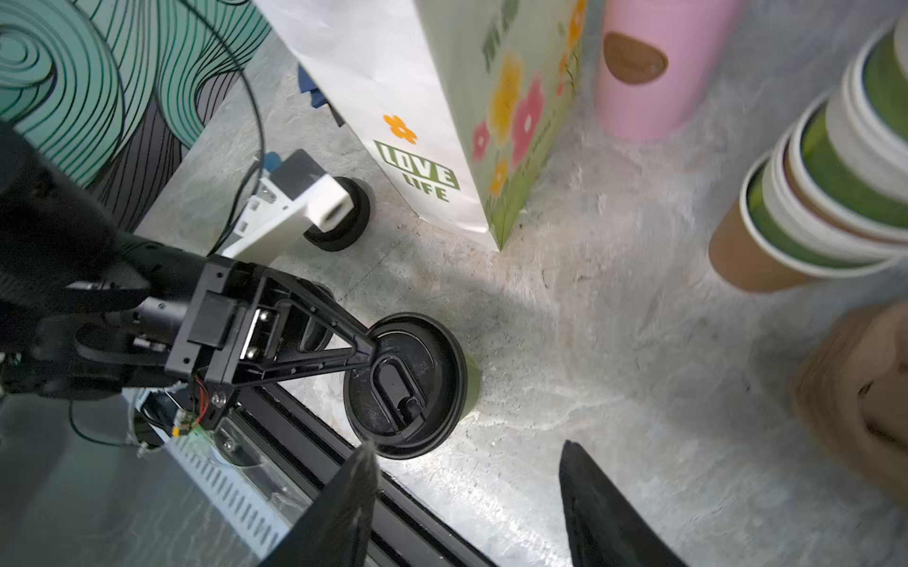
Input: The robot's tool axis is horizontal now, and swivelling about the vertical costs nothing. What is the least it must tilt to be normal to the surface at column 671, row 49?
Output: 0°.
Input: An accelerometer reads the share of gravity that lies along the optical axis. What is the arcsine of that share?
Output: 66°.
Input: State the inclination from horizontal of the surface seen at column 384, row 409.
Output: 7°.
